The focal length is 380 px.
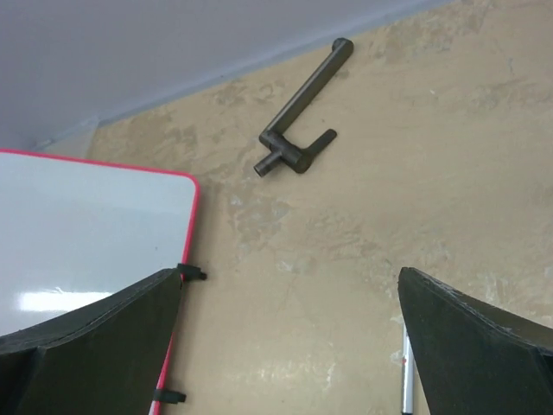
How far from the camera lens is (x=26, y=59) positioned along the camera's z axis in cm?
67.9

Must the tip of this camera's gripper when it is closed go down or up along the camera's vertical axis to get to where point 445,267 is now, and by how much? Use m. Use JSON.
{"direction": "down", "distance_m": 0.033}

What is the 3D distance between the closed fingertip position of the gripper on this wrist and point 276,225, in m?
0.34

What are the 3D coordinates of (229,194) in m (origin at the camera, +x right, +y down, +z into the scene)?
(-0.068, -0.018, 0.553)

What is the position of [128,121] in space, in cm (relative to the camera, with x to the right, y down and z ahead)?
(-29.3, -17.0, 75.6)

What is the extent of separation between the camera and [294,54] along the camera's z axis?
1.993 ft

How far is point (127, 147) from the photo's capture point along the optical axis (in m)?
0.72

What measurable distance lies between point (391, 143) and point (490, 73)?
14.0 centimetres

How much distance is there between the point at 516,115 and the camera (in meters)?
0.40

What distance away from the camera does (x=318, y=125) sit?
526 millimetres

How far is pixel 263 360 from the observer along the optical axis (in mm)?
430

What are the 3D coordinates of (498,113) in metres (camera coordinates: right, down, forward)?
(0.252, -0.106, 0.413)

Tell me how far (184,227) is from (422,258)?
308 mm

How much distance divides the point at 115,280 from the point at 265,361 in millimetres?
219

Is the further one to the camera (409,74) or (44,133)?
(44,133)

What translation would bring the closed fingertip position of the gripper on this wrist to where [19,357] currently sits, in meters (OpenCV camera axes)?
(-0.047, -0.004, -0.085)

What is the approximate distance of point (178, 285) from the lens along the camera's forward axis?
14.8cm

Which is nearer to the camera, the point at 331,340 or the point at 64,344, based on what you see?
the point at 64,344

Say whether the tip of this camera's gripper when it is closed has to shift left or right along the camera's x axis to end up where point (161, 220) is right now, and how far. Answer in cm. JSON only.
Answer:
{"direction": "left", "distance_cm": 16.1}

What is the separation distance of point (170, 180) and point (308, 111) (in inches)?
8.68

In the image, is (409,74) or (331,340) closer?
(331,340)

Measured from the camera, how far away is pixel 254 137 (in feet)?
1.88

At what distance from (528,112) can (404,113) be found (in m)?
0.14

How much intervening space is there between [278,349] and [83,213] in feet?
1.03

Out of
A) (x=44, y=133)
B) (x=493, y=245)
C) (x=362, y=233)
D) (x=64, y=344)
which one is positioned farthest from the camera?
(x=44, y=133)

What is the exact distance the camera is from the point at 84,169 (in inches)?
20.99

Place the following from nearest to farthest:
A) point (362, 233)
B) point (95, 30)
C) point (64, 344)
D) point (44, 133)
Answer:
point (64, 344) → point (362, 233) → point (95, 30) → point (44, 133)
